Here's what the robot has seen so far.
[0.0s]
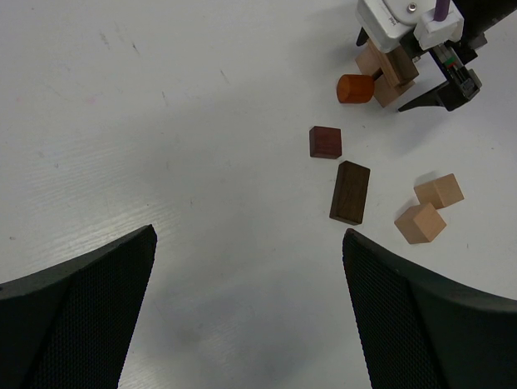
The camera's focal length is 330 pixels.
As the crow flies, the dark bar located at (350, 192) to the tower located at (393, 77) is 131 millimeters.
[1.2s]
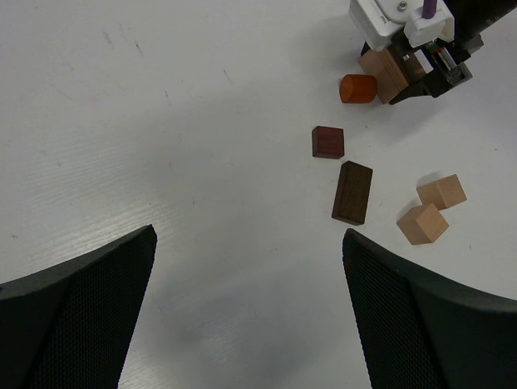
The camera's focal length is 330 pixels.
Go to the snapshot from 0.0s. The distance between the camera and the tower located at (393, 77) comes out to 337 millimeters.
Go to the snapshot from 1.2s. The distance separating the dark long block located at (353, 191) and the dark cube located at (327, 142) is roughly 56 millimeters.
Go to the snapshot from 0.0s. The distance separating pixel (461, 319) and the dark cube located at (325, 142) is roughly 280 millimeters.
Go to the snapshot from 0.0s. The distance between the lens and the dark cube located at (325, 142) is 328 millimeters.
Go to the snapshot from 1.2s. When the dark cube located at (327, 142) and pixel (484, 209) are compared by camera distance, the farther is pixel (484, 209).
